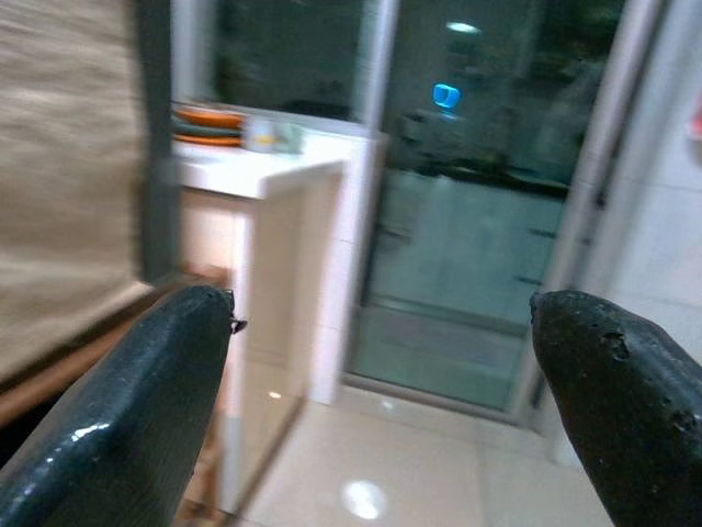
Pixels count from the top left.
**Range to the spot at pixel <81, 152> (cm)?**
About 42.8 centimeters

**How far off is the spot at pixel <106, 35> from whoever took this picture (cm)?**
About 43.4 centimeters

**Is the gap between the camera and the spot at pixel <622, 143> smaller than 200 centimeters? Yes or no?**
Yes

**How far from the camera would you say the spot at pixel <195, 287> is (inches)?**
About 3.5 inches

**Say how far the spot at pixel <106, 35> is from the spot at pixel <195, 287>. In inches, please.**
About 18.1 inches

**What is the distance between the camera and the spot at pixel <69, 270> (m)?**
About 0.439 meters

